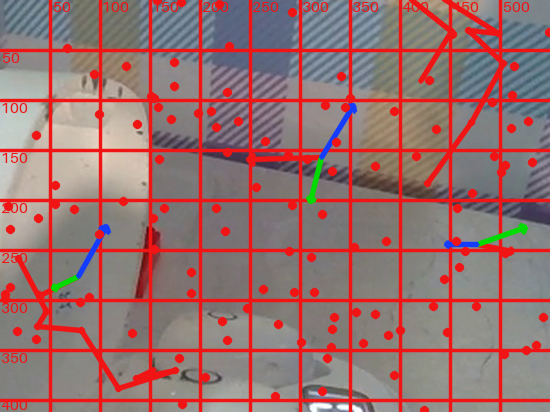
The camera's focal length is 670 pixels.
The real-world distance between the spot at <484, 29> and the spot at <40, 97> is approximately 657 millimetres.
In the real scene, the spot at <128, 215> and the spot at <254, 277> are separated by 401 millimetres, point to point.
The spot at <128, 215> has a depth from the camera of 94 millimetres.
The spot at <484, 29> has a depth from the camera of 657 millimetres.
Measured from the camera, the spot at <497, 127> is 688 millimetres away.
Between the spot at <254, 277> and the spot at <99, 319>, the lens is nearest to the spot at <99, 319>.
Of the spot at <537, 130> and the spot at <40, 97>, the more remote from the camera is the spot at <537, 130>.
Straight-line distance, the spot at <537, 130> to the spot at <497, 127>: 37 millimetres.
